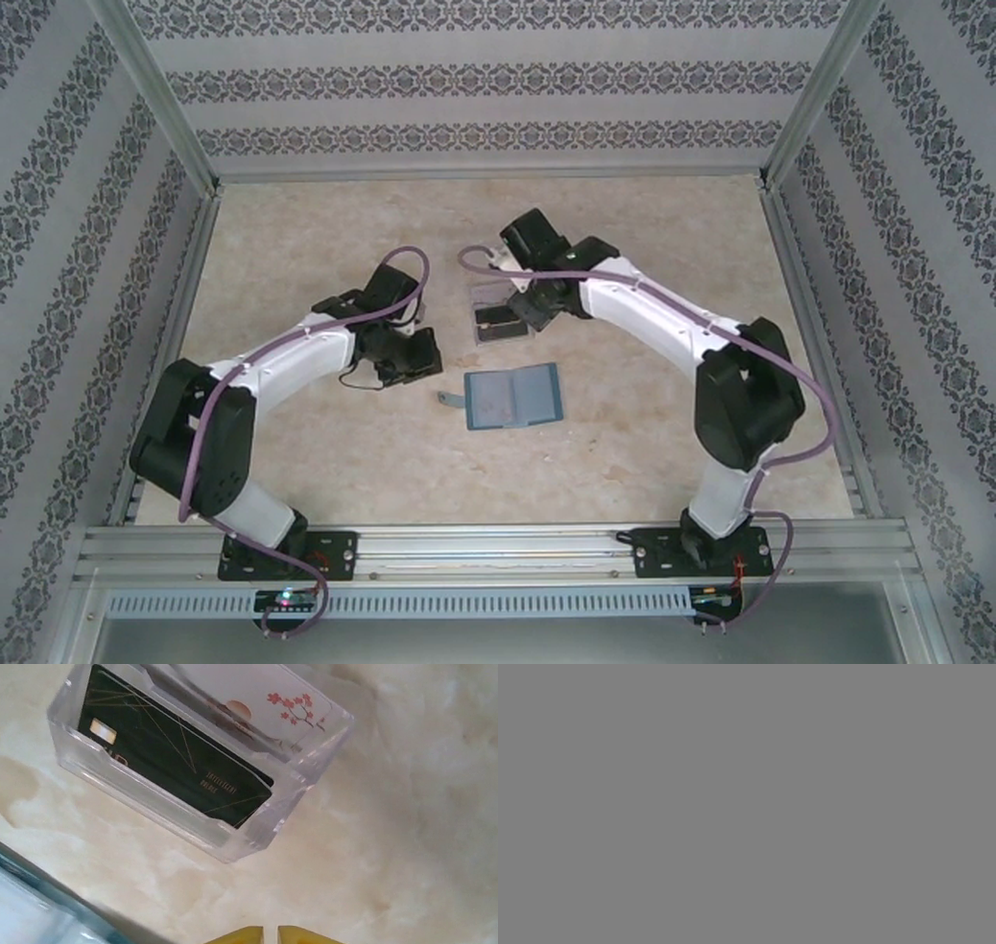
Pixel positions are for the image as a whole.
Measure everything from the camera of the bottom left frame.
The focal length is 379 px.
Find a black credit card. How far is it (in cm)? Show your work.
Location: (169, 759)
Endpoints: (84, 697), (255, 809)
Span in pixels = √((255 − 84)² + (809 − 697)²) = 204 px
Physical span ≈ 8.6 cm
Depth = focal length × physical span / span in pixels = 379 × 8.6 / 204 = 16.0 cm
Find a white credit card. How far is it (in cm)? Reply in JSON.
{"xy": [236, 676], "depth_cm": 15.3}
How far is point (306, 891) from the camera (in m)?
0.220
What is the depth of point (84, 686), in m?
0.150
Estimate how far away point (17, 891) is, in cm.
17.7
